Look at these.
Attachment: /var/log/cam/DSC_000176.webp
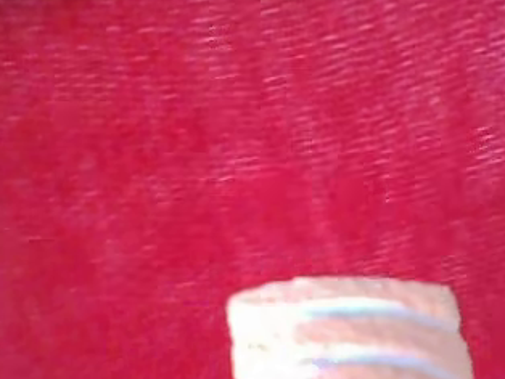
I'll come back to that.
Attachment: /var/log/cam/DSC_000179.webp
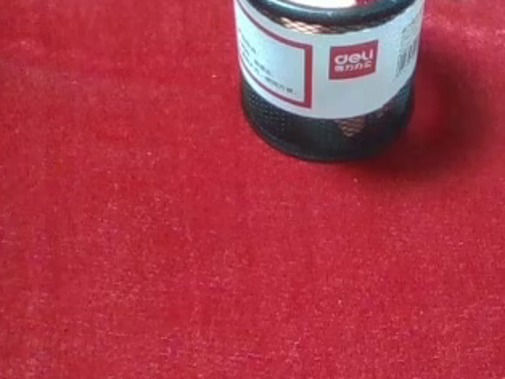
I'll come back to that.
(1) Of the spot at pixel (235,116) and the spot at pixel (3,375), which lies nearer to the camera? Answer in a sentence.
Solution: The closer one is the spot at pixel (3,375).
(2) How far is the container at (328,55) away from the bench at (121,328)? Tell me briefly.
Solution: Around 13.8 centimetres.
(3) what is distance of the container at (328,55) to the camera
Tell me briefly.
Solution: Approximately 38.2 centimetres.
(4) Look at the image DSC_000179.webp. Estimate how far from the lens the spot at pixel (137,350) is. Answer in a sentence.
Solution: It's roughly 39.2 centimetres from the lens.
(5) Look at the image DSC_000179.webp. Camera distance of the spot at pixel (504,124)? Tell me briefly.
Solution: Roughly 44.8 centimetres.
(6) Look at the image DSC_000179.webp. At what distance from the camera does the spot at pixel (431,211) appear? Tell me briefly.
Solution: About 42.3 centimetres.
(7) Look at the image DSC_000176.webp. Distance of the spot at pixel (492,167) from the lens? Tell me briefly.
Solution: Roughly 27.4 centimetres from the viewpoint.
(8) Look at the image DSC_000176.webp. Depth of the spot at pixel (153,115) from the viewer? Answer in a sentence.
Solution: I'd say 28.4 centimetres.
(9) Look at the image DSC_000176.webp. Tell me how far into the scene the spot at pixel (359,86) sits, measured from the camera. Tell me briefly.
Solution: 27.3 centimetres.
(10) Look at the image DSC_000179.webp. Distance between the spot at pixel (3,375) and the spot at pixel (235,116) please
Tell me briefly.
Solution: Around 15.5 centimetres, point to point.
